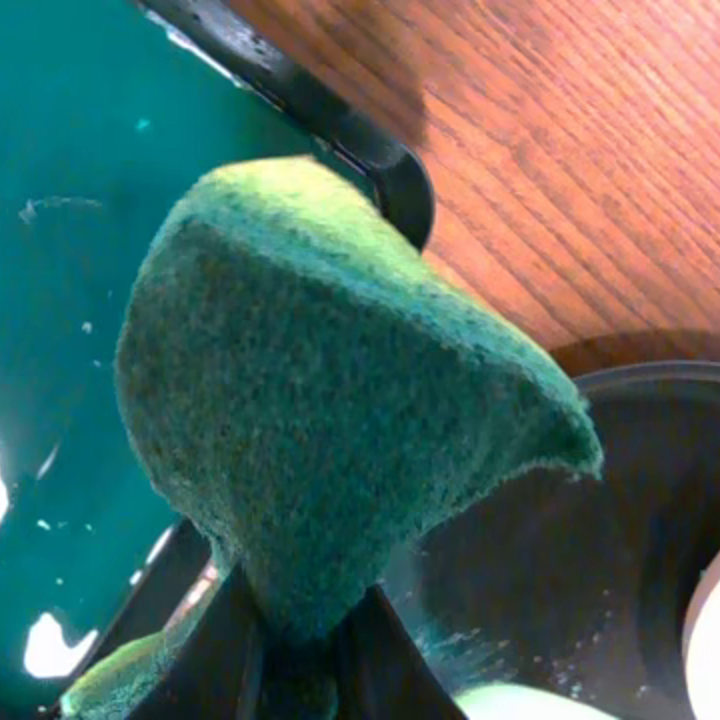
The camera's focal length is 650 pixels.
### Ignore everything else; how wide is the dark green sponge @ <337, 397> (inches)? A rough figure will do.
2 in

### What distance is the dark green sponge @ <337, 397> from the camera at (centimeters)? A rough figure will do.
7 cm

